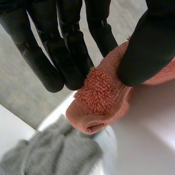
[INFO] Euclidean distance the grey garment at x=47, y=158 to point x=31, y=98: 37.3 cm
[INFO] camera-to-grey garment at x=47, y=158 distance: 26.9 cm
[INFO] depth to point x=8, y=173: 28.6 cm
